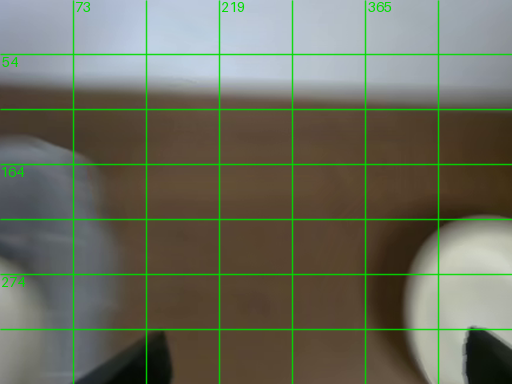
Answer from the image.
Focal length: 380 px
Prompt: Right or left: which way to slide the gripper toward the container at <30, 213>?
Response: It's left for the container at <30, 213>.

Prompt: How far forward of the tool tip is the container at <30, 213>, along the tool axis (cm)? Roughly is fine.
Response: About 29cm.

